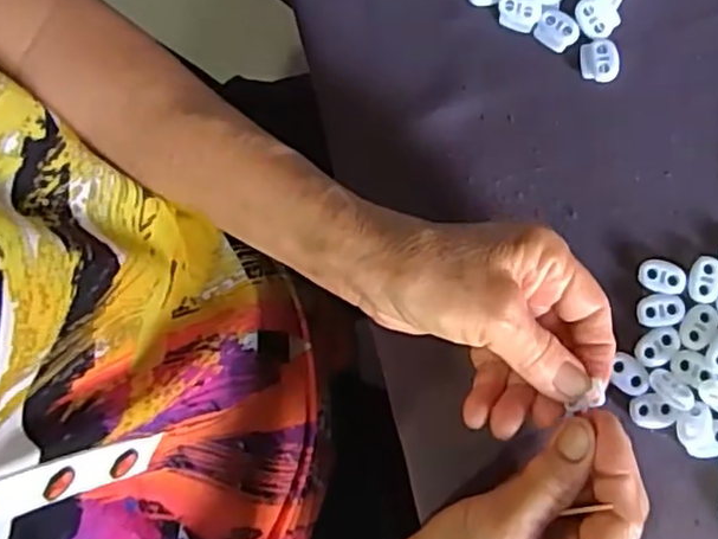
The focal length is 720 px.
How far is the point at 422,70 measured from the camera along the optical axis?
360 mm

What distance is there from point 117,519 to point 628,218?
246mm

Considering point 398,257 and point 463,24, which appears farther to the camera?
point 463,24

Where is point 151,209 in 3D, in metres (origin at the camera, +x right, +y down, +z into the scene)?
(-0.087, -0.029, 0.342)

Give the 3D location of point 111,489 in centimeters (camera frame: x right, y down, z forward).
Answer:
(-8.5, 7.7, 29.5)

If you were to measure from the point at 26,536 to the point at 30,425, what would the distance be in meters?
0.036

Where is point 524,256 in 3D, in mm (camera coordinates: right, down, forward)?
(68, -6, 284)

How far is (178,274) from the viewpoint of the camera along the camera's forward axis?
0.349m

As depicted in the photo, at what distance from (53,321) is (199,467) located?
107 millimetres

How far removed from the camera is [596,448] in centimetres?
28.2

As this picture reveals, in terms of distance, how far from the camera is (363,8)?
371 millimetres

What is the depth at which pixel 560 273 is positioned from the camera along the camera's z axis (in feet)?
0.957

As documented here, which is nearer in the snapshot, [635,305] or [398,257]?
[398,257]

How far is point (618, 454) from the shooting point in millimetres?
277

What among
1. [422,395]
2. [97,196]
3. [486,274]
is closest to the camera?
[486,274]

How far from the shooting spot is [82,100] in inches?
12.55

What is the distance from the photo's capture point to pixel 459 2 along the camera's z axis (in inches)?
14.24

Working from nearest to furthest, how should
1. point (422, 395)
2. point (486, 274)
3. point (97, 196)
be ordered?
point (486, 274) < point (97, 196) < point (422, 395)

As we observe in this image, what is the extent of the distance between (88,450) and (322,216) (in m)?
0.111

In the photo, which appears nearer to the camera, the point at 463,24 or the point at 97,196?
the point at 97,196

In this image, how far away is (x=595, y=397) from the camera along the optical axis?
0.294 meters

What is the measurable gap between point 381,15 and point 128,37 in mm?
121

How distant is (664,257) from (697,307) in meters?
0.028
